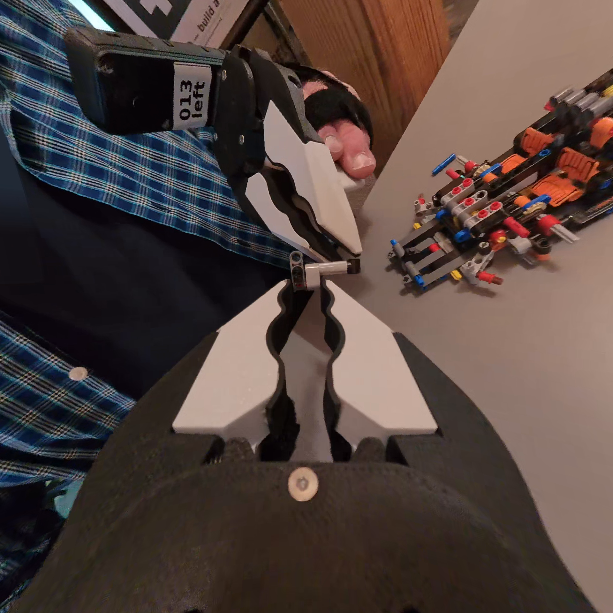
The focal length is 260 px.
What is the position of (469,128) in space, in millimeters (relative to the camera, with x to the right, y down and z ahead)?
(163, -179, 258)

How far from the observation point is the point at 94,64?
0.126 metres

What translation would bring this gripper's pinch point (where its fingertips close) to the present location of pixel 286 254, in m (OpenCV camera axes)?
(-0.026, -0.050, 0.166)

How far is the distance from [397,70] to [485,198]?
443 mm

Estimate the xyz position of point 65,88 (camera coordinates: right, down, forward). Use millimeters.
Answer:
(-202, -183, 216)

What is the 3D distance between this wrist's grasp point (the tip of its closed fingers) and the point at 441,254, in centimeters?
12.7

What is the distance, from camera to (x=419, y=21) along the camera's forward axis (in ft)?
1.459

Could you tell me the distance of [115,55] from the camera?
0.422 feet

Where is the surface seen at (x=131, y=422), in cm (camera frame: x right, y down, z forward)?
(-4.4, 2.9, 6.4)

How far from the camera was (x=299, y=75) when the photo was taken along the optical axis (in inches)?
7.07

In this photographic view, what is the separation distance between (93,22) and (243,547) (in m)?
0.912

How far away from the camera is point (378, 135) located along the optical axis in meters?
0.591

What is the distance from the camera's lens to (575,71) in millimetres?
213

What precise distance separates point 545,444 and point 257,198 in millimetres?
227

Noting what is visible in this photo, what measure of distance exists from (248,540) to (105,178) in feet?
0.928

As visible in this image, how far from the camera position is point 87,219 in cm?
21.8

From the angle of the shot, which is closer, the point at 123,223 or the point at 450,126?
the point at 123,223

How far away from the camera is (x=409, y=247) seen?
0.236 m

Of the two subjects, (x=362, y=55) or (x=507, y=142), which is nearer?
(x=507, y=142)

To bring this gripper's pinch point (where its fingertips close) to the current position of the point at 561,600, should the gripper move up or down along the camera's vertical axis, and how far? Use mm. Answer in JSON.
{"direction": "down", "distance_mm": 60}

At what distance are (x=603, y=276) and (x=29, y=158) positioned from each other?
395mm

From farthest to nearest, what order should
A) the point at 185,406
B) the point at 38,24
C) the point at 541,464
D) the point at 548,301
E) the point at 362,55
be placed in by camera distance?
the point at 362,55 > the point at 38,24 > the point at 548,301 > the point at 541,464 > the point at 185,406

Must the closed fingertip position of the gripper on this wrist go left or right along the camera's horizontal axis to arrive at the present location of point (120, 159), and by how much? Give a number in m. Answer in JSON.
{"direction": "left", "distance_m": 0.169}

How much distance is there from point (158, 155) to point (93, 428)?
25.8 centimetres

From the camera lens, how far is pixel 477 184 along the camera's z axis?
0.195 meters

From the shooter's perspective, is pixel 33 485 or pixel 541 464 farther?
pixel 33 485

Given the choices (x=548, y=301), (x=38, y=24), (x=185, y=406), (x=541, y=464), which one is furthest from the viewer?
(x=38, y=24)
